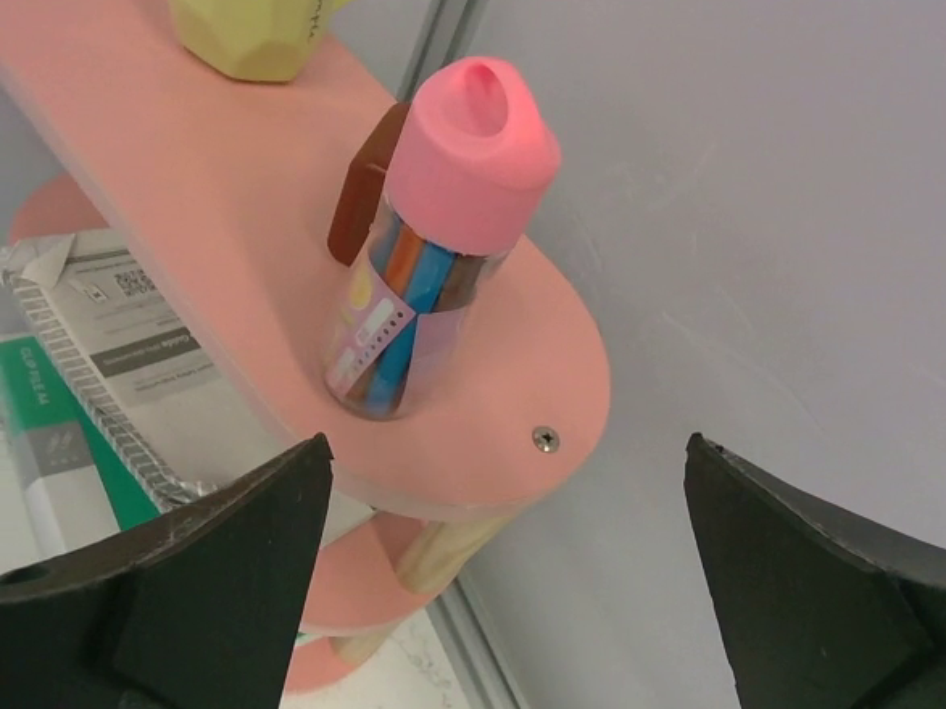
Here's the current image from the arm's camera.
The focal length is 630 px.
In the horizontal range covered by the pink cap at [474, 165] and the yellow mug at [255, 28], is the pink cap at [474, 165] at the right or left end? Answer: right
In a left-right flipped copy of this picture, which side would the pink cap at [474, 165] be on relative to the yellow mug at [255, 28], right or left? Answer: left
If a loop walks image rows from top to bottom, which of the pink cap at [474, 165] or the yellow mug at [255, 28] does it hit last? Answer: the pink cap
